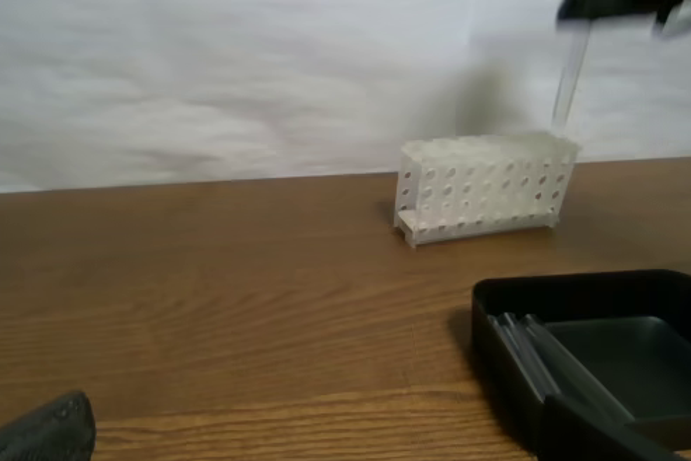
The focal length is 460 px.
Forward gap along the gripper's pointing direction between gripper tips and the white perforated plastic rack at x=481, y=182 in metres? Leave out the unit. 0.383
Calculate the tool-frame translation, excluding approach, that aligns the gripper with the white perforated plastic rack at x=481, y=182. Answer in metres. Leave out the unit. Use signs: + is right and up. [+0.148, -0.068]
